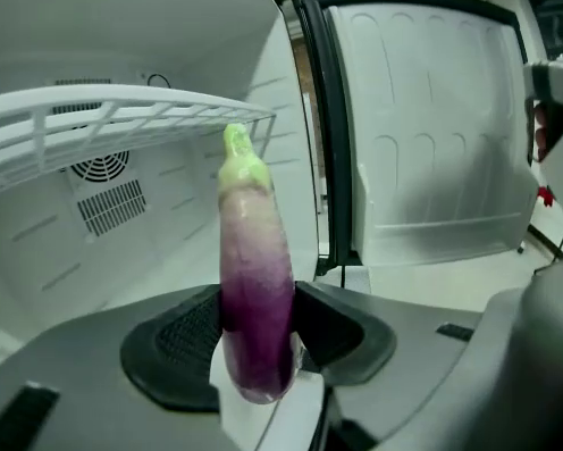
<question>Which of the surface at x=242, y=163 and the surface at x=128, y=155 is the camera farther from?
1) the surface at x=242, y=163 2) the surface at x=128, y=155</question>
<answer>2</answer>
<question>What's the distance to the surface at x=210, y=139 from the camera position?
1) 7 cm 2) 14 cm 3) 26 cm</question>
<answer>3</answer>
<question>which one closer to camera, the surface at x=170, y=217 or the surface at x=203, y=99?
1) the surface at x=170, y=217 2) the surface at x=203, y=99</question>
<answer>2</answer>
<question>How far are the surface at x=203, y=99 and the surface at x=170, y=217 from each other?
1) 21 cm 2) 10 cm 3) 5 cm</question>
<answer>1</answer>
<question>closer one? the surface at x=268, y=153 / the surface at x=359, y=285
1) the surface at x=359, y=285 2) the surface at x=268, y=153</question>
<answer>2</answer>
